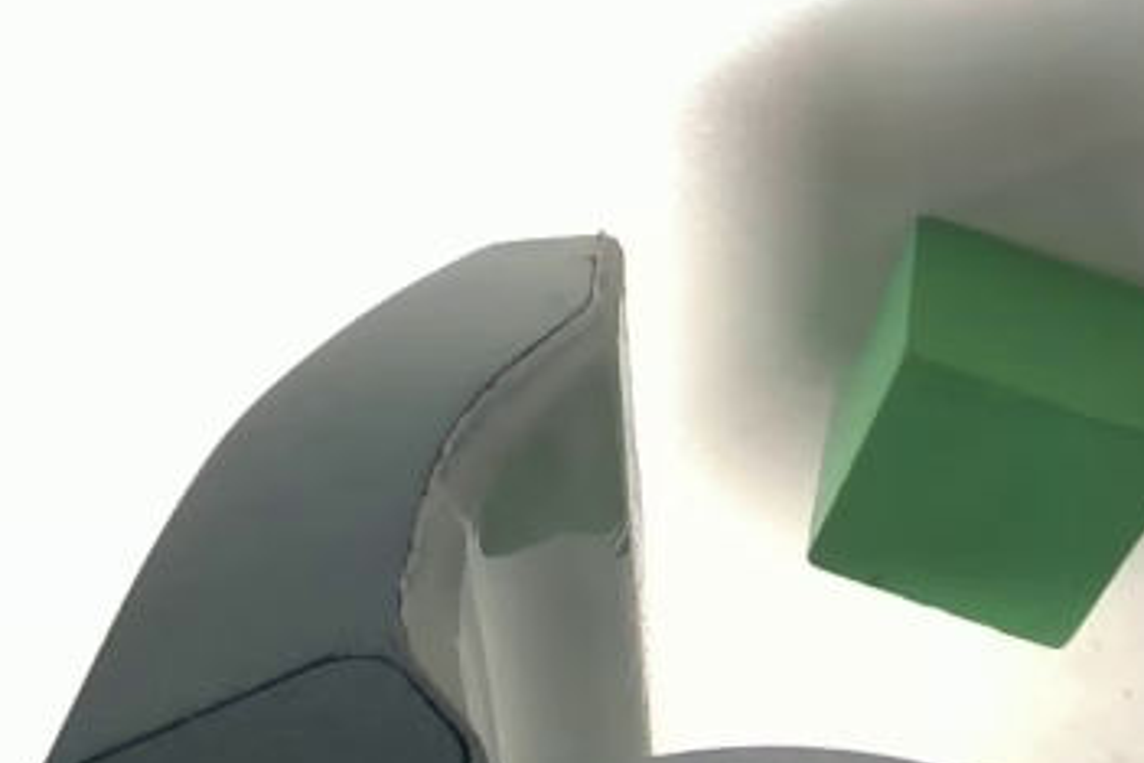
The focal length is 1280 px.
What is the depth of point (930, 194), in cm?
19.3
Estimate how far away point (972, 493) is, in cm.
17.3
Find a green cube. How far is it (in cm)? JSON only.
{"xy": [1005, 428], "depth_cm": 16.7}
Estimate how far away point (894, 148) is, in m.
0.190
